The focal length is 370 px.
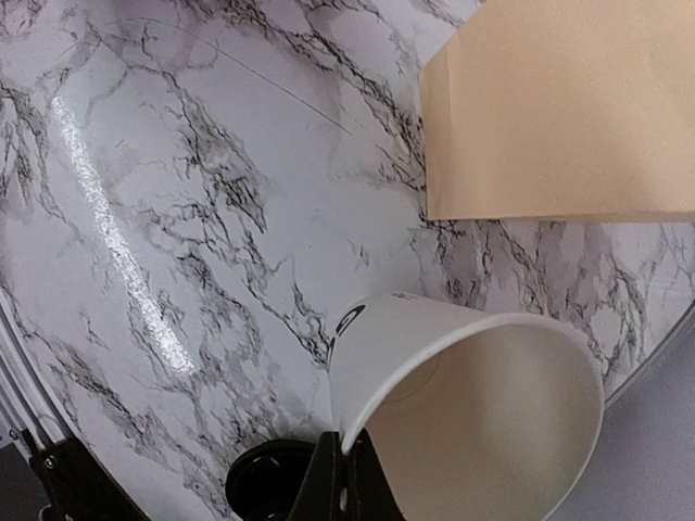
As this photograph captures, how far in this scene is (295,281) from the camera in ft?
0.800

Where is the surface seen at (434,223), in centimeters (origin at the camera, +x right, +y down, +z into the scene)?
(6.7, -2.4, 25.5)

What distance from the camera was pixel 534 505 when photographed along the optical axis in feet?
0.317

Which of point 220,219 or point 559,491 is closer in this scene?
point 559,491

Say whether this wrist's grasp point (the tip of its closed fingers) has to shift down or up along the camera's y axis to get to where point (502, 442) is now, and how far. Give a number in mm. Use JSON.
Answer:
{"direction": "down", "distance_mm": 21}

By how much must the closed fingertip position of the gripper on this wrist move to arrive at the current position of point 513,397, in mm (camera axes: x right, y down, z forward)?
(68, 4, 37)

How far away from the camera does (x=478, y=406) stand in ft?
0.489

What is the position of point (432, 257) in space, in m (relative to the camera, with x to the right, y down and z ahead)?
(0.066, 0.000, 0.256)

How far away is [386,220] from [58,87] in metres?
0.270

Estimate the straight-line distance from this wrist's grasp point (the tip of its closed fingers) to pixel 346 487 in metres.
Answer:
0.020

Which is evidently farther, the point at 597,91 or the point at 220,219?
the point at 220,219

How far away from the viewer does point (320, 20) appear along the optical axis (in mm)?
235

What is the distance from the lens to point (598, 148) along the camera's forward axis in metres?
0.096

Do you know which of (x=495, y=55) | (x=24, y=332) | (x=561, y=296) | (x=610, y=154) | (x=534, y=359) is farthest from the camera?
(x=561, y=296)

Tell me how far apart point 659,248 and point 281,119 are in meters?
0.391

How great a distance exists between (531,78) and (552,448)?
0.141 meters

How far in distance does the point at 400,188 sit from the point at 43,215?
26.0 centimetres

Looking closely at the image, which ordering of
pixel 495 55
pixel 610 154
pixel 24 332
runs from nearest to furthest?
pixel 610 154 → pixel 495 55 → pixel 24 332

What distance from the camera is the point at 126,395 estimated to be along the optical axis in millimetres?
230

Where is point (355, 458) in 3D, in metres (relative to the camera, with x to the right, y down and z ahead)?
(0.004, 0.046, 0.077)

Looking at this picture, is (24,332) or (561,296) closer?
(24,332)

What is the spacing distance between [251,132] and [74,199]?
13.7 centimetres

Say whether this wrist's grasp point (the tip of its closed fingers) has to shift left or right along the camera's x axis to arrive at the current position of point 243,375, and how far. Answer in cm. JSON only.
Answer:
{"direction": "left", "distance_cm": 6.6}

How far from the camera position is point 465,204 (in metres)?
0.194

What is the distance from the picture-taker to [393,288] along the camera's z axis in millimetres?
253

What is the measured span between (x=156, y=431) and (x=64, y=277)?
13.1 centimetres

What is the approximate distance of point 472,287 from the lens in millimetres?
262
